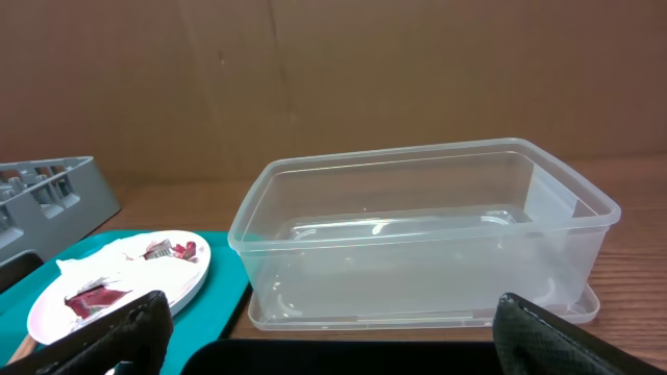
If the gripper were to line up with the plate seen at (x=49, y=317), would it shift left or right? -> It's left for the plate seen at (x=49, y=317).
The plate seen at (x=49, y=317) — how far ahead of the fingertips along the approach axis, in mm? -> 189 millimetres forward.
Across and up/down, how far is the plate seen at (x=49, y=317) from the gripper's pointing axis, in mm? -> It's 297 millimetres left and 201 millimetres down.
